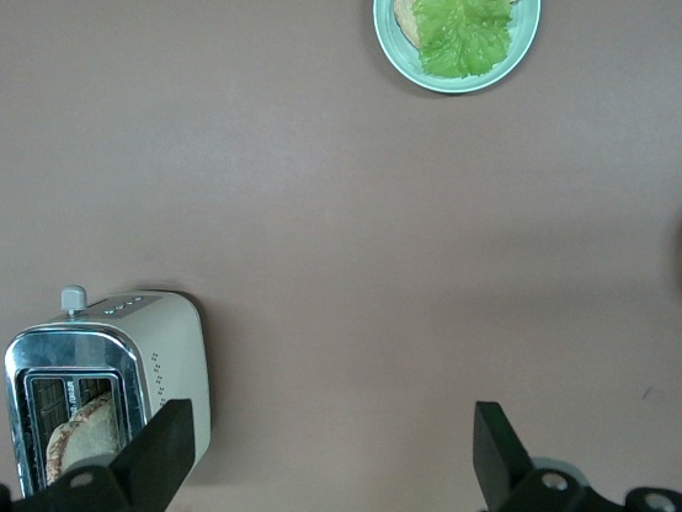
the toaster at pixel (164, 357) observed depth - 21.6 in
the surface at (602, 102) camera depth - 22.1 in
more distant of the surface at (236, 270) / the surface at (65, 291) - The surface at (236, 270)
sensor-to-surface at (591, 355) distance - 24.1 in
